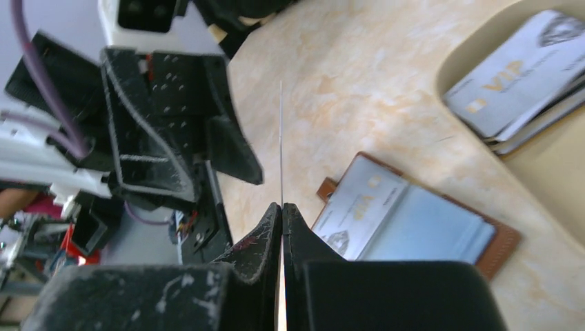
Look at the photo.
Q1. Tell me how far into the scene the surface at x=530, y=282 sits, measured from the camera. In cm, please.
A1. Maybe 18.7 centimetres.

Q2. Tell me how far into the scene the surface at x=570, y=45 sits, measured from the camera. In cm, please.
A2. Maybe 18.8 centimetres.

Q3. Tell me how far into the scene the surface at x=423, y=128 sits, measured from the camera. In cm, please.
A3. Maybe 27.6 centimetres.

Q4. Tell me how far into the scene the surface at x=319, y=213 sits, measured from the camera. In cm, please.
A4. Maybe 33.2 centimetres.

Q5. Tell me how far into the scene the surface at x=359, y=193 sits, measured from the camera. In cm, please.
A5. Maybe 28.8 centimetres.

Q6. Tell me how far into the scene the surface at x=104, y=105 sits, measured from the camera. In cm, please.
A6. Maybe 27.8 centimetres.

